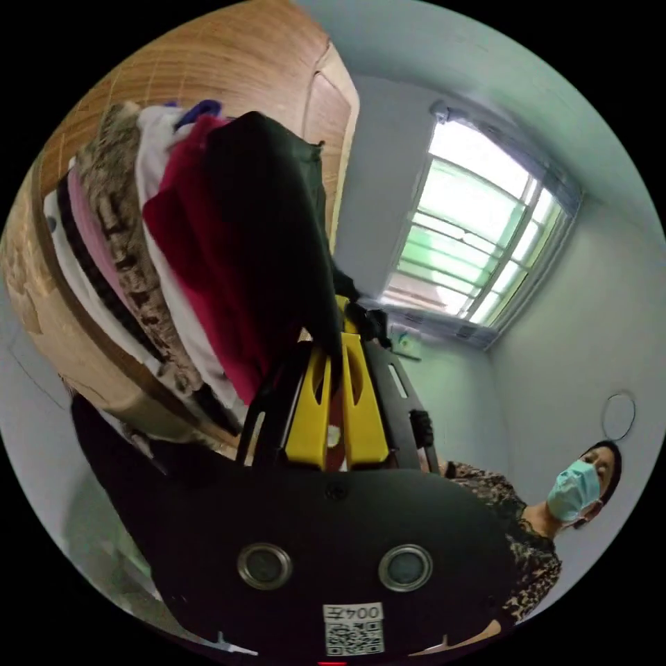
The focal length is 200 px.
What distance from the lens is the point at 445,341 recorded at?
118.52 inches

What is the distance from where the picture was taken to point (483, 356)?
283.3 cm

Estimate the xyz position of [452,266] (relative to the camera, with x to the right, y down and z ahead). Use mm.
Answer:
(1560, -967, 2240)

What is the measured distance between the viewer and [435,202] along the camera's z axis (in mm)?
1704

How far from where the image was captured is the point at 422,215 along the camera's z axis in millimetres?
1862

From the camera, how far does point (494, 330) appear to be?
2608 millimetres

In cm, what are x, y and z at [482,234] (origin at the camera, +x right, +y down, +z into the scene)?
(180.1, -128.9, 179.2)

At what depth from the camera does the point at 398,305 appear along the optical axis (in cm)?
277.3

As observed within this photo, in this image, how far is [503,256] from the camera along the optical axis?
1.869 m

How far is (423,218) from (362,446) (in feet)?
8.300

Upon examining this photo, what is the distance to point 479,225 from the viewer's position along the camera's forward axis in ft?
5.677

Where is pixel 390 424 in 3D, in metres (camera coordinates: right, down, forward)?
(0.022, 0.033, 0.071)

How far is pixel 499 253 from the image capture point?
1874mm
